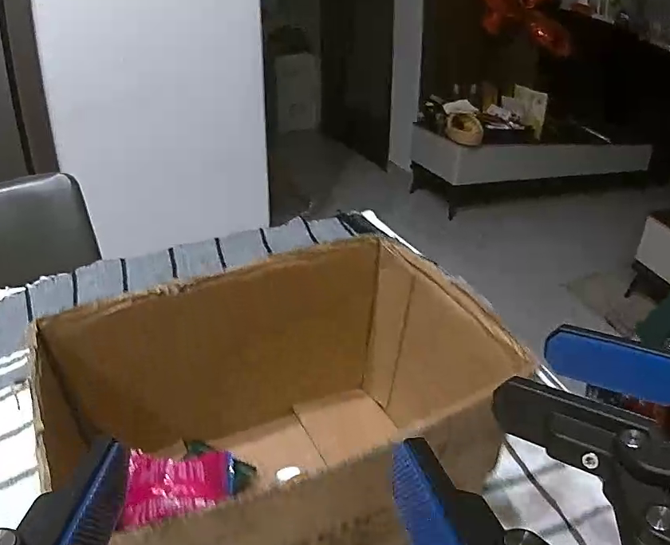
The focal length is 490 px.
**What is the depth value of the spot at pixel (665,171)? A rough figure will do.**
316 cm

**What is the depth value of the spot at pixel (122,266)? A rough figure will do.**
56 cm

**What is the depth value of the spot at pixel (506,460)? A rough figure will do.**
35 cm

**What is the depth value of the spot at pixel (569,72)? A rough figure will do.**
254 cm

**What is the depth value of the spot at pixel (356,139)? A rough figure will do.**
317 cm

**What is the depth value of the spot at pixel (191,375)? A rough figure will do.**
30 cm

